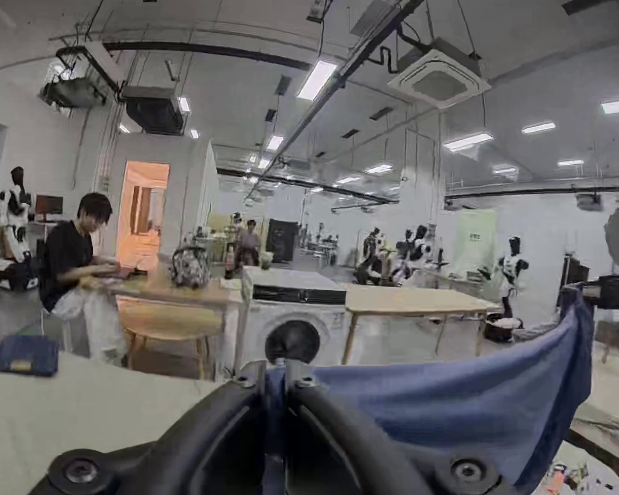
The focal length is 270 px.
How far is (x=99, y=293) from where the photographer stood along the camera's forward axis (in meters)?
1.17

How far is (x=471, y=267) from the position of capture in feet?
15.25

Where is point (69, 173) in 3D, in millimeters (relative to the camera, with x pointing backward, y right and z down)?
(-4001, -5119, -1651)

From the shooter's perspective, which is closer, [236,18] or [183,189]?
[236,18]

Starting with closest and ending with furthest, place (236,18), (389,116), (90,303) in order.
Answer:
(90,303), (236,18), (389,116)

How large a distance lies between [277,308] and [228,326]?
1.456ft

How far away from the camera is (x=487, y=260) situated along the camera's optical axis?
14.128ft

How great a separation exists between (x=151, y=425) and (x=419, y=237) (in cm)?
470.6

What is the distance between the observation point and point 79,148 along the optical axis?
13.261ft

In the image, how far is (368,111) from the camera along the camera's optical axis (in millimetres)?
7676

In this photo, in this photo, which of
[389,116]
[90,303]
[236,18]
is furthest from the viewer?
[389,116]

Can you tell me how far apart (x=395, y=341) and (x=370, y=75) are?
6.00 metres

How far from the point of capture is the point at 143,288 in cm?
130.5

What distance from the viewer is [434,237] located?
22.360ft

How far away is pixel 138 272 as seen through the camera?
59.40 inches

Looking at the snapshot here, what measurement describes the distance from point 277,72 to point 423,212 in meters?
5.31

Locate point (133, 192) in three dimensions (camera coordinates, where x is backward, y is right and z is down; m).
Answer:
(-5.576, -4.354, -1.393)

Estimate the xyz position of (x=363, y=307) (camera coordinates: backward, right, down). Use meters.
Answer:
(-1.673, 0.349, 0.384)

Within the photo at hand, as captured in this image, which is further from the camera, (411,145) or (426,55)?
(411,145)

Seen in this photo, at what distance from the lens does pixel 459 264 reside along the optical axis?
5012 mm

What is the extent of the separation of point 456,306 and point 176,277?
7.042 ft

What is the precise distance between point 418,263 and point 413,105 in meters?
4.92

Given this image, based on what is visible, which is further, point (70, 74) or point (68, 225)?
point (70, 74)
